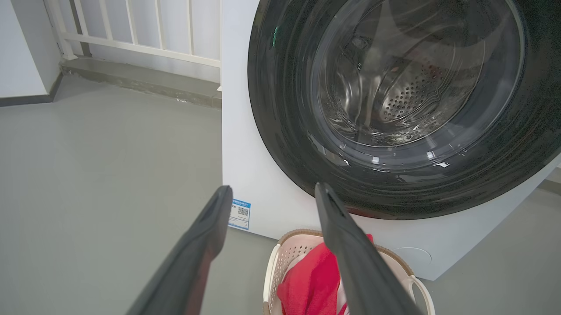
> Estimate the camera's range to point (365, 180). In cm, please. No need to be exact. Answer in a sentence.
I'd estimate 38 cm.
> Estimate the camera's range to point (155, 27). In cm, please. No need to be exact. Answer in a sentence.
I'd estimate 104 cm.
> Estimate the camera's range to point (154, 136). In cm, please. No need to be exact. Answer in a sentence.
I'd estimate 92 cm.
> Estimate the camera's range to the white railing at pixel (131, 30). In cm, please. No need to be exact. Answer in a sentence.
I'd estimate 106 cm.
